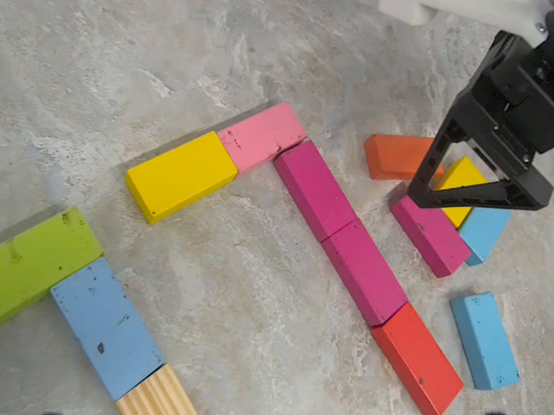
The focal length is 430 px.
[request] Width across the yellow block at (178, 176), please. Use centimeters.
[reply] 3.1 centimeters
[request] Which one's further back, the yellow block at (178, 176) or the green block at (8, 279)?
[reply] the yellow block
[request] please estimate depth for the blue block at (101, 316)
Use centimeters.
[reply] 20.7 centimeters
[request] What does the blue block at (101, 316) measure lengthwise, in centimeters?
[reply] 5.8 centimeters
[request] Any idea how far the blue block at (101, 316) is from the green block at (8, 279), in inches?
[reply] 1.8 inches
